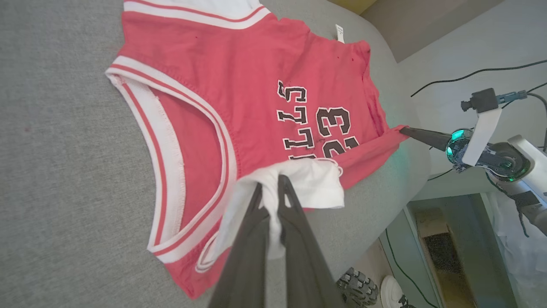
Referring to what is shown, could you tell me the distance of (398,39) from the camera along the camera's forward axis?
0.679 meters

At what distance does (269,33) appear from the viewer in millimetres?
249

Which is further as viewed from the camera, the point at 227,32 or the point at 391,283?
the point at 391,283

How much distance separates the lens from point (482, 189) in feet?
2.104

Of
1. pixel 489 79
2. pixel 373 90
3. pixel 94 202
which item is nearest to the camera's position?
pixel 94 202

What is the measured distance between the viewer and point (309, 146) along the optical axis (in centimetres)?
26.3

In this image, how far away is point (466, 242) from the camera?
84.0 cm

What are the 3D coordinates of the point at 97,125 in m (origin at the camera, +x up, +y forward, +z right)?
(0.027, 0.146, -0.126)

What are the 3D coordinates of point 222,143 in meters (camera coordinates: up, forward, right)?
(0.018, 0.196, -0.048)

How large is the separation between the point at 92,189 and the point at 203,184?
75 millimetres

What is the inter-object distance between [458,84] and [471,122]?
0.509ft

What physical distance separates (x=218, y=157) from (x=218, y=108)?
0.048 m

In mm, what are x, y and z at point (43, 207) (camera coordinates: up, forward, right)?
(-27, 121, -141)

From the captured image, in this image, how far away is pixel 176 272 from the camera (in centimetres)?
15.0

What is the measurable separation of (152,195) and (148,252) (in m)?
0.041

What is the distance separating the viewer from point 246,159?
20.9cm

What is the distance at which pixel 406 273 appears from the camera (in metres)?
0.939

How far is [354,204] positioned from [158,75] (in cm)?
29.1

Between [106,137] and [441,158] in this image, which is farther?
[441,158]

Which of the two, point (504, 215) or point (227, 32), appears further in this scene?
point (504, 215)

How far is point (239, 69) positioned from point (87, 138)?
0.501 ft

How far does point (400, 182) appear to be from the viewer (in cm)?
43.6

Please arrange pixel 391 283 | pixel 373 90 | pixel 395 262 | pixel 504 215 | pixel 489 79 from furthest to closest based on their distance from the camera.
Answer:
1. pixel 395 262
2. pixel 391 283
3. pixel 489 79
4. pixel 504 215
5. pixel 373 90
